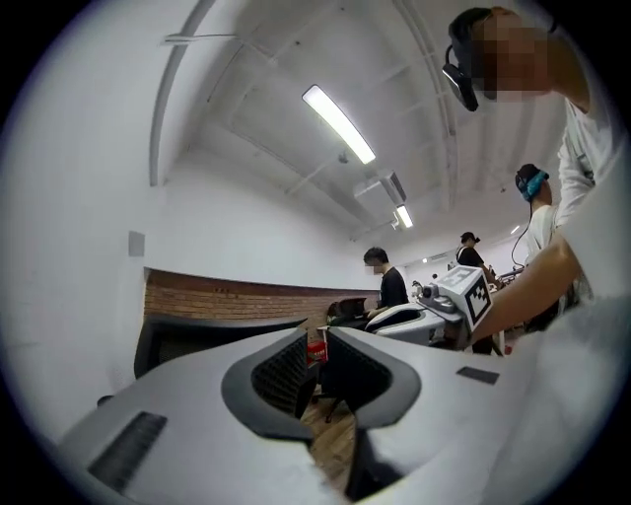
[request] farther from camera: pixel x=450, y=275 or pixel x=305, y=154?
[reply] pixel x=305, y=154
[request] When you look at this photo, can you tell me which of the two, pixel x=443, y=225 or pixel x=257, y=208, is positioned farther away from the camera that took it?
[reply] pixel x=443, y=225
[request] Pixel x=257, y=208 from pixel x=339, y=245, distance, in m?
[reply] 2.15 m
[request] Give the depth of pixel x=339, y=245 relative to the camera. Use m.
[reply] 3.63 m
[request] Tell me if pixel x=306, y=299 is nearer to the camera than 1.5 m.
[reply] no
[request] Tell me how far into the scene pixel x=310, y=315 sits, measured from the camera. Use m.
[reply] 2.44 m
